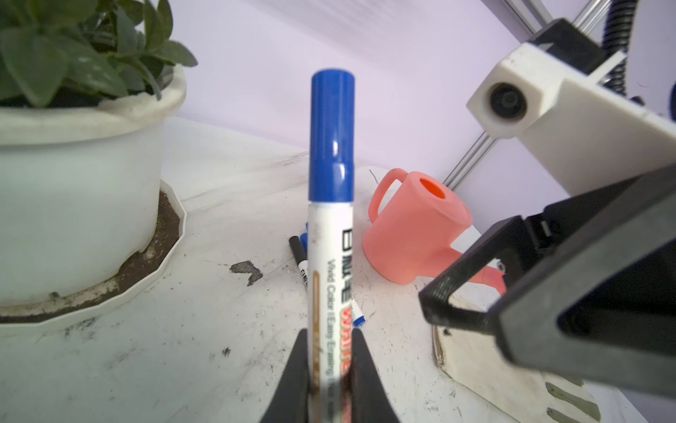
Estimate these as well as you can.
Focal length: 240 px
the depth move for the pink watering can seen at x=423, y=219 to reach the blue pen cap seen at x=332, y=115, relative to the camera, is closer
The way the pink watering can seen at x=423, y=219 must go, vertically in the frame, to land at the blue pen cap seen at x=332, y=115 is up.
